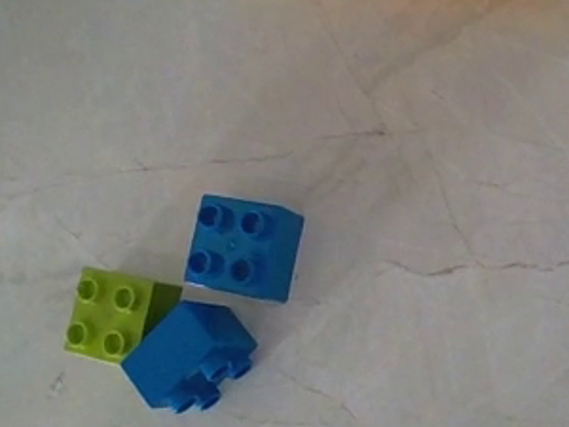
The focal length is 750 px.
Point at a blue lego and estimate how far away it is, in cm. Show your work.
Position in the image: (245, 241)
Opposite edges: (194, 236), (295, 258)
Apparent span = √((295 − 194)² + (258 − 236)²) = 103 px
Actual span ≈ 3.5 cm
Depth = focal length × actual span / apparent span = 750 × 3.5 / 103 = 25.5 cm
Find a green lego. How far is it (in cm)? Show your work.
Position in the image: (118, 308)
Opposite edges: (112, 360), (132, 275)
Apparent span = √((132 − 112)² + (360 − 275)²) = 87 px
Actual span ≈ 3.0 cm
Depth = focal length × actual span / apparent span = 750 × 3.0 / 87 = 25.9 cm
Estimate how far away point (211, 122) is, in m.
0.28
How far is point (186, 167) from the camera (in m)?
0.28
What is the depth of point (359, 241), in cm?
25.8
